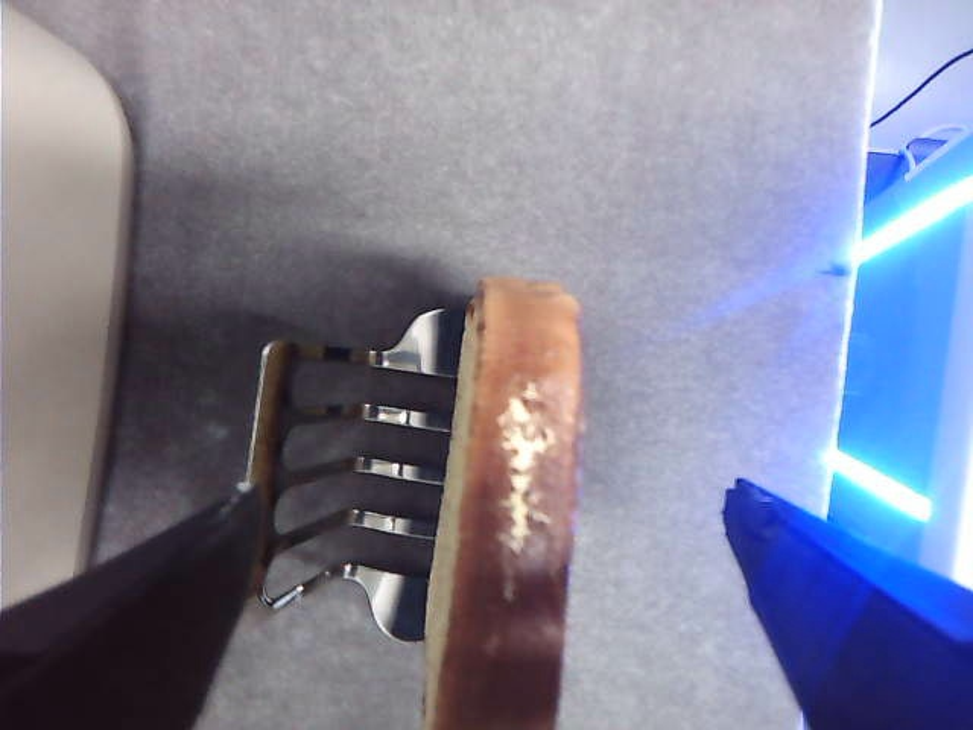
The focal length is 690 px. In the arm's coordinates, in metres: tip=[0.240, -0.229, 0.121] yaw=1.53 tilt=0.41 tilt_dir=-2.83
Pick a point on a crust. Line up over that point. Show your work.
Crust: at (517, 485)
Where the gripper would land: (545, 450)
Gap right in the image ≈ 0.010 m (measured parallel to the ground, though from here the point appears left of the landing spot)
Gap up in the image ≈ 0.009 m (measured parallel to the ground, though from here the point appears below the landing spot)
Image right, in the arm's axes = (cos(yaw), sin(yaw)) = (cos(1.53), sin(1.53)) = (0.041, 0.999)
Image up, in the arm's axes = (-sin(yaw), cos(yaw)) = (-0.999, 0.041)
Move = gap right × image right + gap up × image up = 0.010 × (0.041, 0.999) + 0.009 × (-0.999, 0.041) = (-0.009, 0.010) m
Target = tip + move = (0.240, -0.229) + (-0.009, 0.010) = (0.231, -0.219) m
Length of the move = √((-0.009)² + 0.010²) = 0.013 m
Already lined up (within 0.02 m)? 0.013 < 0.02, so yes
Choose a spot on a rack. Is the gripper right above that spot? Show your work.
Rack: at (348, 473)
Where the gripper would land: (545, 450)
Gap right in the image ≈ -0.070 m
Gap up in the image ≈ -0.009 m
Image right, in the arm's axes = (cos(yaw), sin(yaw)) = (cos(1.53), sin(1.53)) = (0.041, 0.999)
Image up, in the arm's axes = (-sin(yaw), cos(yaw)) = (-0.999, 0.041)
Move = gap right × image right + gap up × image up = -0.070 × (0.041, 0.999) + (-0.009) × (-0.999, 0.041) = (0.006, -0.070) m
Target = tip + move = (0.240, -0.229) + (0.006, -0.070) = (0.246, -0.299) m
Length of the move = √(0.006² + (-0.070)²) = 0.070 m
Lined up (within 0.02 m)? 0.070 ≥ 0.02, so no
